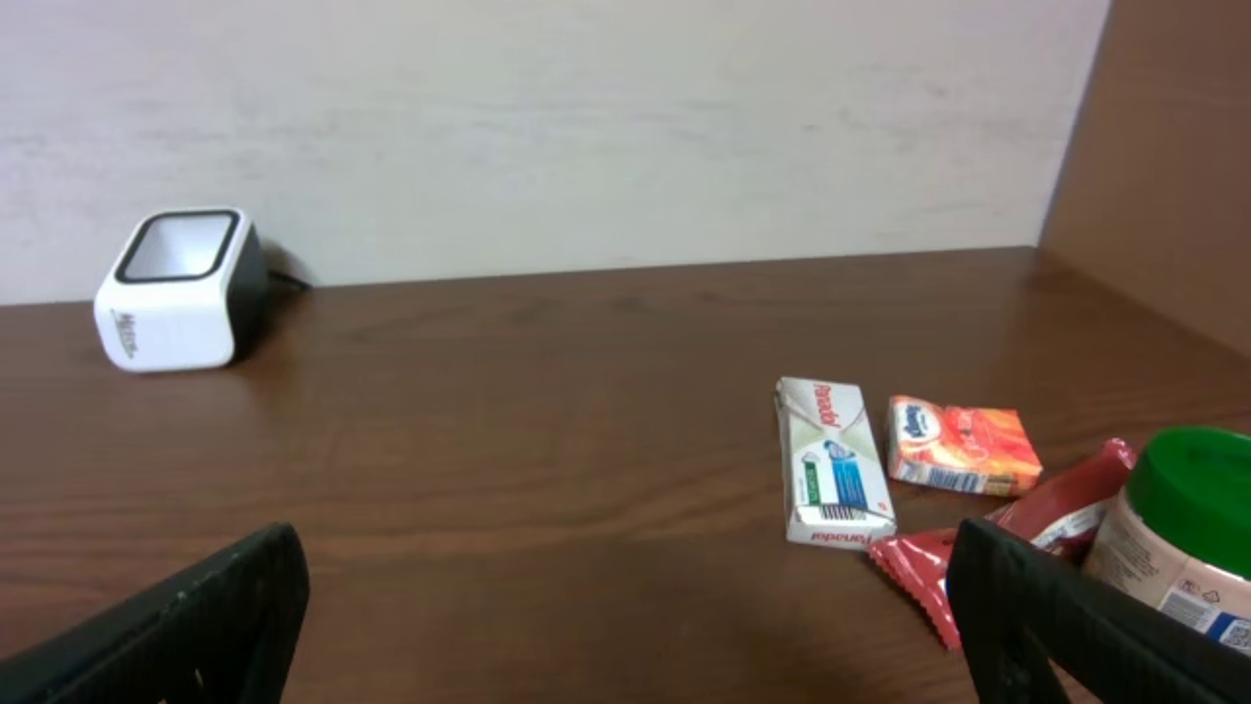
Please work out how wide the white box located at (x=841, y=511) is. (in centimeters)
5.2 centimeters
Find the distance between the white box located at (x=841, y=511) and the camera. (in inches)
12.3 inches
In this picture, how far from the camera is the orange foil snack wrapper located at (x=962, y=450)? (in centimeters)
34.8 centimeters
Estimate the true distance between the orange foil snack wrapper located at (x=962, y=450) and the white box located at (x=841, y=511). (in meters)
0.091 meters
